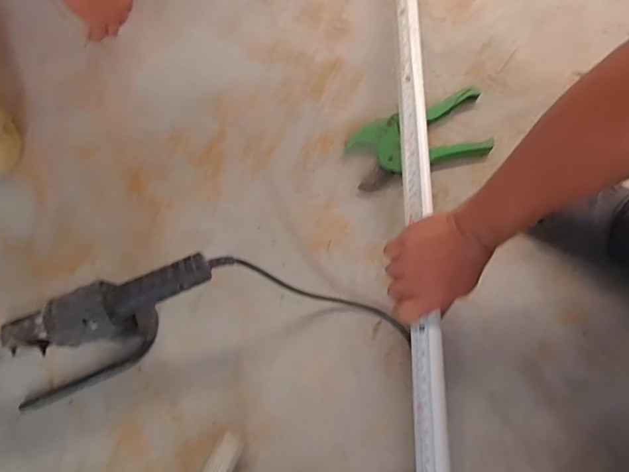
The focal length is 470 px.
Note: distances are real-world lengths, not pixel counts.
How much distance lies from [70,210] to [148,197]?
9.9cm

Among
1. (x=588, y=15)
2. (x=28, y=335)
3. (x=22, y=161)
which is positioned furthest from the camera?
(x=588, y=15)

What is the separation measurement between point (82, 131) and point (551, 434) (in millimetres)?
711

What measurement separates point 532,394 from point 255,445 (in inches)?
12.91

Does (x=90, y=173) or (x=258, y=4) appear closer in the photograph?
(x=90, y=173)

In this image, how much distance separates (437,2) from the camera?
72.0 cm

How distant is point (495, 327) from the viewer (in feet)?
1.874

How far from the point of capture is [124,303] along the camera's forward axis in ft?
1.519

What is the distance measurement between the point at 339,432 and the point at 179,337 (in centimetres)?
22.0

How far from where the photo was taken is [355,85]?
0.671 m

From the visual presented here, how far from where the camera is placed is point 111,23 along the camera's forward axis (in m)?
0.619

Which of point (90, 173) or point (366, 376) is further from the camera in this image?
point (90, 173)

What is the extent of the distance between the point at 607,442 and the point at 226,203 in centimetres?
54.3

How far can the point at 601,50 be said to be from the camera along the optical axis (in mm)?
695

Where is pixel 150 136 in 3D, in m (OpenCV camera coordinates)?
(-0.232, -0.141, 0.658)

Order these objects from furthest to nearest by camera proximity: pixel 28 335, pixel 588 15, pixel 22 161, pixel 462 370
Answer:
pixel 588 15 > pixel 22 161 > pixel 462 370 > pixel 28 335

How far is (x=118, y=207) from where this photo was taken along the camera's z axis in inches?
24.16

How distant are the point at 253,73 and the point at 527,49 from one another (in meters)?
0.409

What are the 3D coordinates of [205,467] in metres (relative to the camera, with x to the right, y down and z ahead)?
(-0.119, 0.253, 0.511)

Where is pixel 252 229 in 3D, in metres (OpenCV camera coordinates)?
(-0.083, -0.009, 0.621)

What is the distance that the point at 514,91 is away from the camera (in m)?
0.676

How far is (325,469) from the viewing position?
1.715ft

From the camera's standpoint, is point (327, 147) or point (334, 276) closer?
point (334, 276)
